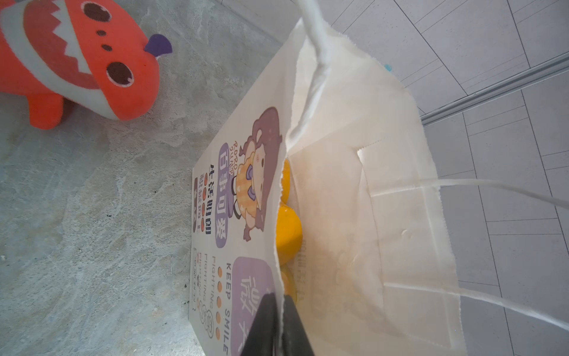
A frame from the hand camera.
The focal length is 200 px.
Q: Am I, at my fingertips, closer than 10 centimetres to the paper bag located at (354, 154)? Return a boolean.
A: false
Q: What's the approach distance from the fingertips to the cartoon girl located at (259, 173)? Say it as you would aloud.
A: four centimetres
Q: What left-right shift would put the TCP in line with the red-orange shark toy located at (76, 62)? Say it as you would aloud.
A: left: nineteen centimetres
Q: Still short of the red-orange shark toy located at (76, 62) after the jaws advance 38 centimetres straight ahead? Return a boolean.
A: false
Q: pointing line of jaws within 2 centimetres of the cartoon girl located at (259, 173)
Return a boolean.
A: false
